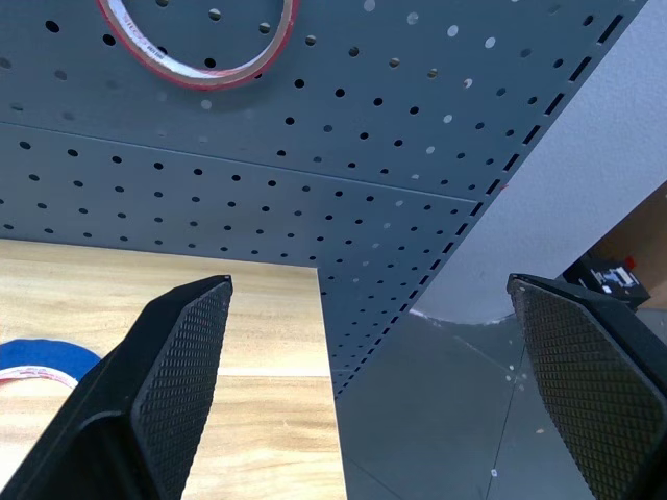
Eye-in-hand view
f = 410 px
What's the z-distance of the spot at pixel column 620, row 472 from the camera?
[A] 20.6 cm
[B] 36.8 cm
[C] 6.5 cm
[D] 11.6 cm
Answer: C
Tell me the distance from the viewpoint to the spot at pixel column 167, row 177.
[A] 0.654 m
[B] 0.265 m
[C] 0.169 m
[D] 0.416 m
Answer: B
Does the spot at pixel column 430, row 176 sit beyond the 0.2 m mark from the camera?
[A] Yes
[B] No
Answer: A
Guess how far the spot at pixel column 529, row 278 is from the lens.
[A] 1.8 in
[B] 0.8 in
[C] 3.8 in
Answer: C
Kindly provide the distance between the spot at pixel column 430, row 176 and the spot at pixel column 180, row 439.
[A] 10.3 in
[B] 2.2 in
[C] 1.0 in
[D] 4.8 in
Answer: A
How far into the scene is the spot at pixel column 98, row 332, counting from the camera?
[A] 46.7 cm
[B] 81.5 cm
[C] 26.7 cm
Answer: C
